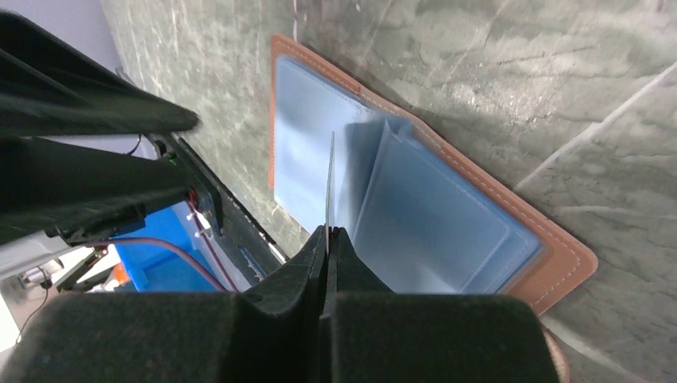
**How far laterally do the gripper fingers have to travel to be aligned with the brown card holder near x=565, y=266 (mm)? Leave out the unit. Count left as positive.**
-74

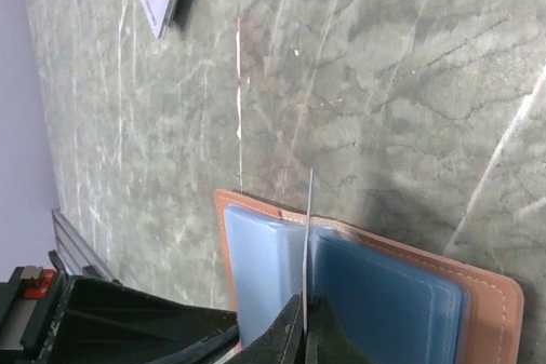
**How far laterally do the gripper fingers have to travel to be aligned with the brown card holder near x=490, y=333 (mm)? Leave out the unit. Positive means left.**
-48

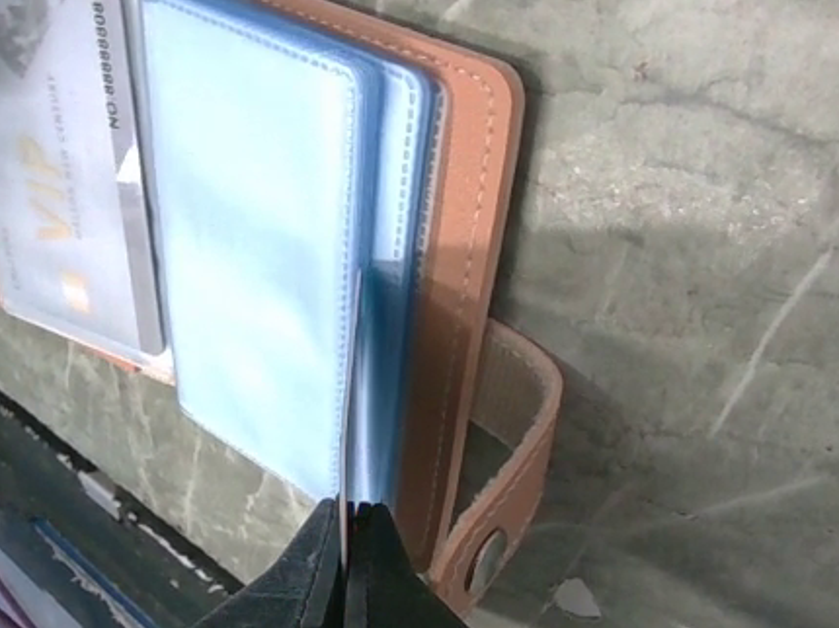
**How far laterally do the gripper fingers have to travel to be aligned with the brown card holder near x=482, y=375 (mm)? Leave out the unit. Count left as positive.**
-22

